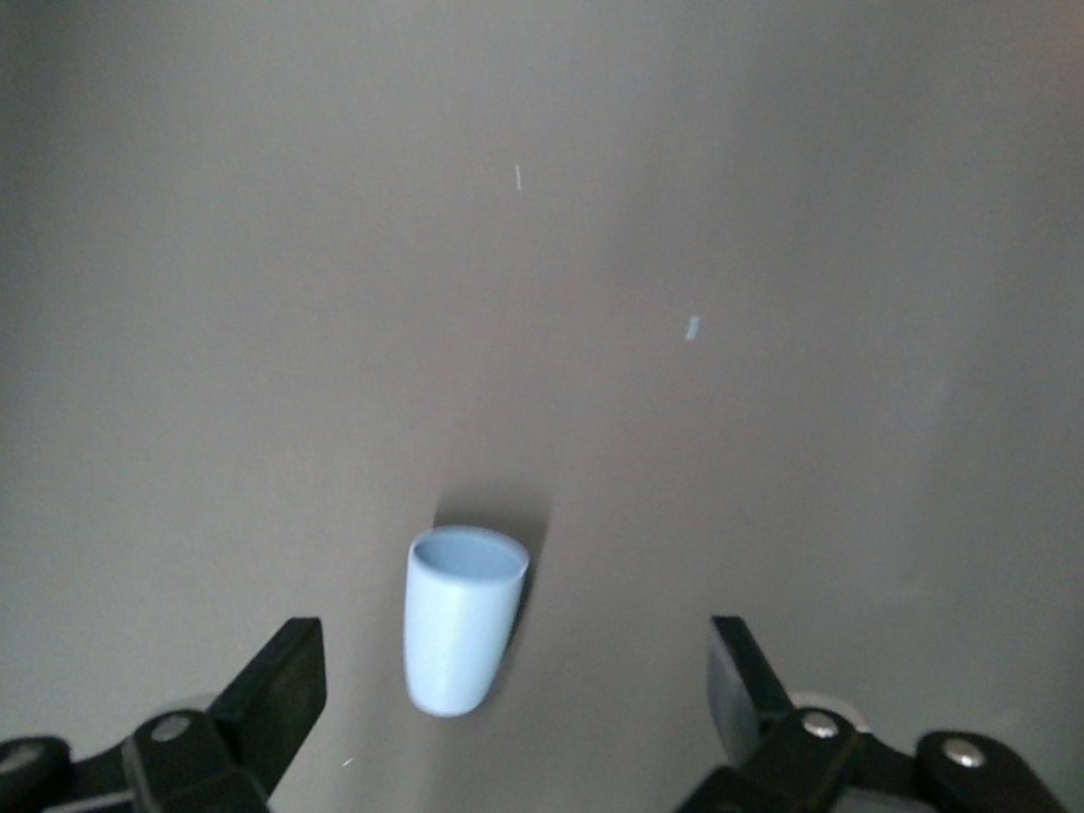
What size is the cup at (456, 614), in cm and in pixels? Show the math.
Real size ≈ 13.6 cm
Endpoints: (433, 716), (477, 527)
Apparent size = √((477 - 433)² + (716 - 527)²) = 194 px
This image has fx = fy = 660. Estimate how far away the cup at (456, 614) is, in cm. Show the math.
Distance = focal length · real size / apparent size = 660 · 13.6 / 194 = 46.3 cm
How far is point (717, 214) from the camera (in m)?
0.456
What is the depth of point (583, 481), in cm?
47.1
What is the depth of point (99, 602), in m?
0.454
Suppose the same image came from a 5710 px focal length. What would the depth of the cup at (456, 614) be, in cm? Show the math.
Distance = focal length · real size / apparent size = 5710 · 13.6 / 194 = 400.3 cm
